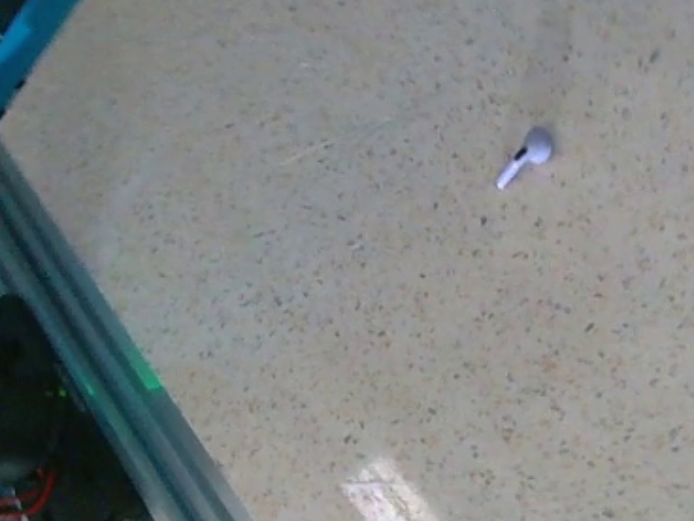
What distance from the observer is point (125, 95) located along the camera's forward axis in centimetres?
52.1

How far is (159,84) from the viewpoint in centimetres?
50.4

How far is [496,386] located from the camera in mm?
325

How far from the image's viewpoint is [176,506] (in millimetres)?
411

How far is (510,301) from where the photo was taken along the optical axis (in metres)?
0.332

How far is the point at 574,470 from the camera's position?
297mm

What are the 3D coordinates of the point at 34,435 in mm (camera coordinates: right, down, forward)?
(-181, 102, 442)

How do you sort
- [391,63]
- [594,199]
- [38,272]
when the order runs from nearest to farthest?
[594,199] < [391,63] < [38,272]

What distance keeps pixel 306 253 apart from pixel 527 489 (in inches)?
6.71

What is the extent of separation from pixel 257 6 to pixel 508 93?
0.625ft

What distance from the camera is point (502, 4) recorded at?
0.373 m

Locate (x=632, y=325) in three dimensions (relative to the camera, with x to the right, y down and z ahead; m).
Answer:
(0.120, 0.027, 0.299)

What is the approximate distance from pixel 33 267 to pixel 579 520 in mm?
407

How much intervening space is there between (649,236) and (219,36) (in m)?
0.305

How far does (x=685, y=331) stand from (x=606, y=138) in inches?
3.70

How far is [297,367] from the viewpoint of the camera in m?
0.388

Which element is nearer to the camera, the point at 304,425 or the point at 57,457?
the point at 304,425

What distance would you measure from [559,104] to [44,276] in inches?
14.29

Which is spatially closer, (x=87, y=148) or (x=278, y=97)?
(x=278, y=97)

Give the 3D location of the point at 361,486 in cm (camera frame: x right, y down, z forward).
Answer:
(0.7, 10.8, 35.0)

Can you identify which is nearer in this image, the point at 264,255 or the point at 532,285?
the point at 532,285

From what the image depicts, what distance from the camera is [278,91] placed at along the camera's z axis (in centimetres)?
44.3

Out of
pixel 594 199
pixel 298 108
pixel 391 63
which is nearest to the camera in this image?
pixel 594 199
